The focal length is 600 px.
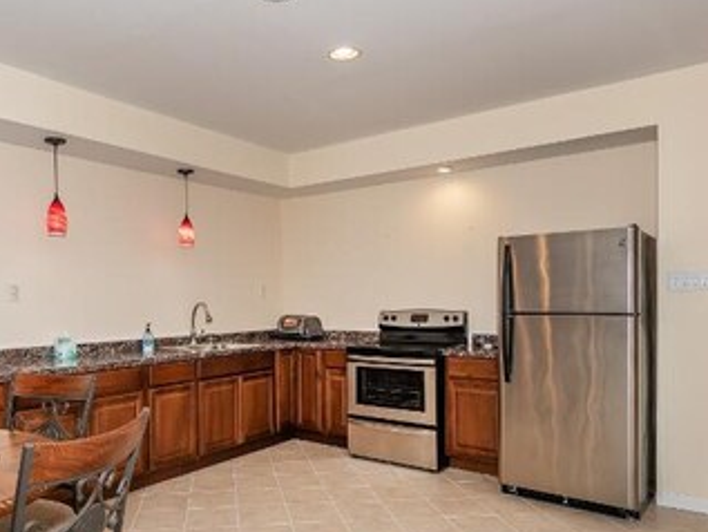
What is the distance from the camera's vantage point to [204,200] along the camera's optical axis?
16.9ft

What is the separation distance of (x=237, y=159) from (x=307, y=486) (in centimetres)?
260

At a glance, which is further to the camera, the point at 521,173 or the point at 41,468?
the point at 521,173

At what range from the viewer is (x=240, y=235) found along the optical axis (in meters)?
5.50

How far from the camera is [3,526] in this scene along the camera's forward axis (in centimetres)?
190

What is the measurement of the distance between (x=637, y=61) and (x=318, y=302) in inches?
126

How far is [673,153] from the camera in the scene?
3848 mm

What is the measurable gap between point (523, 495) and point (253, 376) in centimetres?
216

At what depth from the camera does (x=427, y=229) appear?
17.1ft

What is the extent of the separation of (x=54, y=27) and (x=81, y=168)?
1.47m

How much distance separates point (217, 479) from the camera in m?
3.97

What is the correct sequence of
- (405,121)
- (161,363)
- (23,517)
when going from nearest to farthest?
(23,517), (161,363), (405,121)

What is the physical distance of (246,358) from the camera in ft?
15.2

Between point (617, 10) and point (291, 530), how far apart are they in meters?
2.99

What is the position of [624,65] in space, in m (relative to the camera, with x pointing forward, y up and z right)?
(3.74, 1.10, 1.49)

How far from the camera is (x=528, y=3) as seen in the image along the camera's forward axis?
9.51 feet

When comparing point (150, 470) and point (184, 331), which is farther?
point (184, 331)

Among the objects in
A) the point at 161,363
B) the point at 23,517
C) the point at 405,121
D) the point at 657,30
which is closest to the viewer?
the point at 23,517

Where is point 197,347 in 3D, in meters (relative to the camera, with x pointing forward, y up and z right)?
(4.74, -0.68, -1.30)

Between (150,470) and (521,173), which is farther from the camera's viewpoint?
(521,173)

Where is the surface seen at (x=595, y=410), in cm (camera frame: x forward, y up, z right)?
(355, -84, 135)

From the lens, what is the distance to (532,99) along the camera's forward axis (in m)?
4.24

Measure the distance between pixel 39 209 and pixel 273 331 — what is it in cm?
256
